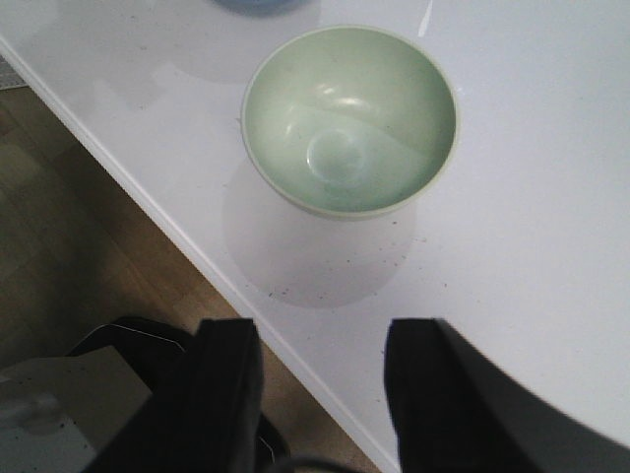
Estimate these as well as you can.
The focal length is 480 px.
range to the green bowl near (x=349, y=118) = 13.5 inches.
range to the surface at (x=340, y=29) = 12.3 inches.
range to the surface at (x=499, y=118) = 14.5 inches.
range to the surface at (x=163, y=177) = 13.9 inches.
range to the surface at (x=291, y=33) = 15.5 inches.
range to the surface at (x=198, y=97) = 14.7 inches.
